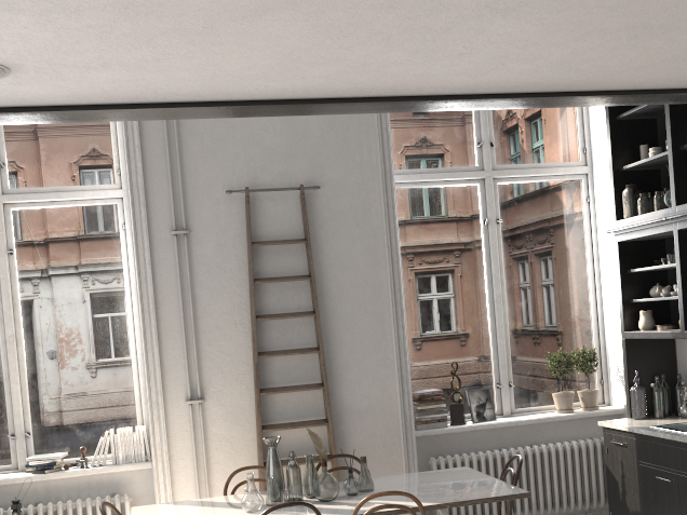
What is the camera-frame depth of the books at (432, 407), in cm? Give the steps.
Edges: (413, 408), (446, 406)
Actual span parallel to the image plane ≈ 25.7 cm
Span in pixels = √((446 - 413)² + (408 - 406)²) = 33 px
Focal length ≈ 960 px
Depth = focal length · actual span / span in pixels = 960 · 25.7 / 33 = 747.6 cm
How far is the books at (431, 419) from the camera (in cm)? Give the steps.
Edges: (415, 420), (447, 419)
Actual span parallel to the image plane ≈ 25.0 cm
Span in pixels = √((447 - 415)² + (420 - 419)²) = 32 px
Depth = focal length · actual span / span in pixels = 960 · 25.0 / 32 = 750.0 cm
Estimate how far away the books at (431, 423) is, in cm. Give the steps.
Edges: (415, 425), (448, 422)
Actual span parallel to the image plane ≈ 25.6 cm
Span in pixels = √((448 - 415)² + (425 - 422)²) = 33 px
Depth = focal length · actual span / span in pixels = 960 · 25.6 / 33 = 744.7 cm
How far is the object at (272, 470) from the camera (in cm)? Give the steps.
Edges: (271, 436), (277, 503)
Actual span parallel to the image plane ≈ 40.2 cm
Span in pixels = √((277 - 271)² + (503 - 436)²) = 67 px
Depth = focal length · actual span / span in pixels = 960 · 40.2 / 67 = 576.0 cm
